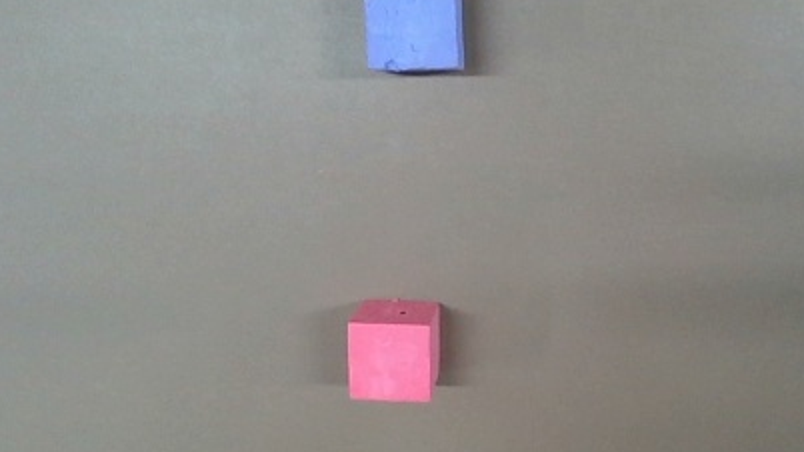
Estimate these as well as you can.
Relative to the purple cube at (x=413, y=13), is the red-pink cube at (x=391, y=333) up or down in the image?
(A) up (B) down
(B)
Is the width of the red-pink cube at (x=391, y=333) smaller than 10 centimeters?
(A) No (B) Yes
(B)
